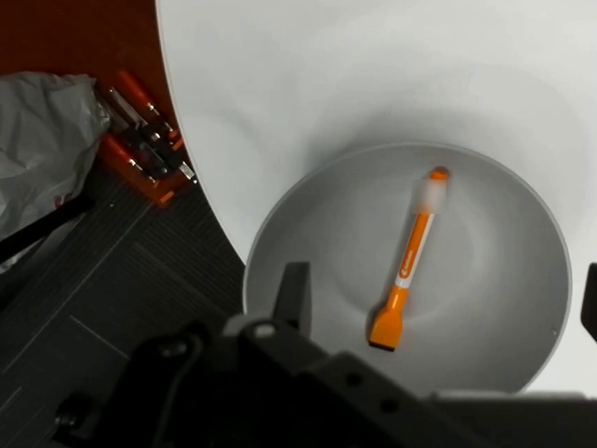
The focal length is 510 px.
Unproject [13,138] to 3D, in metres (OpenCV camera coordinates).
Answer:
(-0.455, -0.137, 0.870)

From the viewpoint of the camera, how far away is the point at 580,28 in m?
0.270

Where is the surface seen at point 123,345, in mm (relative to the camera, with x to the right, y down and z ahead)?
(-412, 290, 1258)

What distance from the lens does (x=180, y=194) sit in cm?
111.8

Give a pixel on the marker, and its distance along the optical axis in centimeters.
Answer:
(413, 249), 30.3 centimeters

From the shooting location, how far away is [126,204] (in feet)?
3.729

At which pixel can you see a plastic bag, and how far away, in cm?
(7, 160), 85.8 cm

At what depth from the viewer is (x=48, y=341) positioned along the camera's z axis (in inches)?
50.19

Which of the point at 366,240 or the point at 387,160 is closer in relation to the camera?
the point at 387,160

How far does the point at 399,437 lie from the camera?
7.4 centimetres

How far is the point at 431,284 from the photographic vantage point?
322mm

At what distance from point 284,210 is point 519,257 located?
140 mm

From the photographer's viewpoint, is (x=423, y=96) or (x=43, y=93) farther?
(x=43, y=93)

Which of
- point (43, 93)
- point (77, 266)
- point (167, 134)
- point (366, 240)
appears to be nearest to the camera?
point (366, 240)

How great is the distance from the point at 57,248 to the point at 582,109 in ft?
3.763

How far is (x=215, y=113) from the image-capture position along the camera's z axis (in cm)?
30.4

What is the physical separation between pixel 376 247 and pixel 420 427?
24.6 centimetres

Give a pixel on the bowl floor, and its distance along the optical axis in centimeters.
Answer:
(492,298), 30.5 centimeters

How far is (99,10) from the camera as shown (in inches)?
39.83

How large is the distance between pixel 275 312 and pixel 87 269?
3.836 ft
